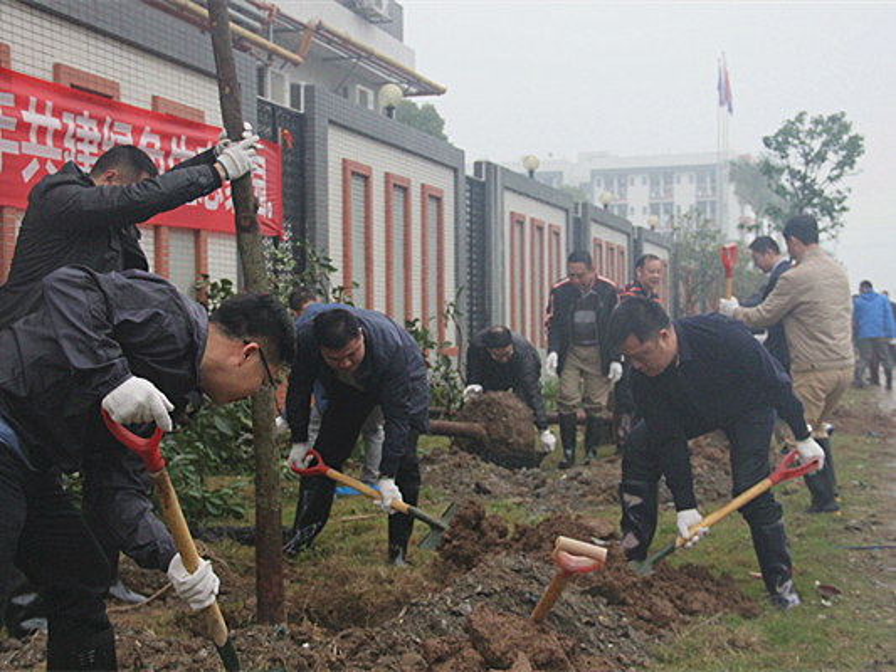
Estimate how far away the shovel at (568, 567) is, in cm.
287.7
